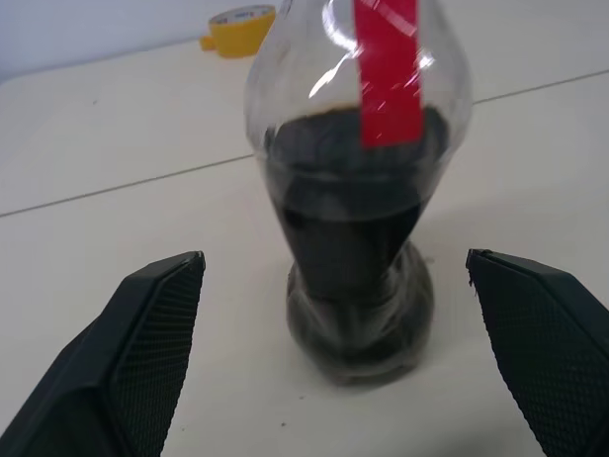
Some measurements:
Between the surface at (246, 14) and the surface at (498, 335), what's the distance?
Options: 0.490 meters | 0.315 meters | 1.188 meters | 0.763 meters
0.490 meters

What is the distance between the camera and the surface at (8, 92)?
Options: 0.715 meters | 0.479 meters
0.479 meters

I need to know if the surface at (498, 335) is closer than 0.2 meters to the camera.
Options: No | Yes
Yes

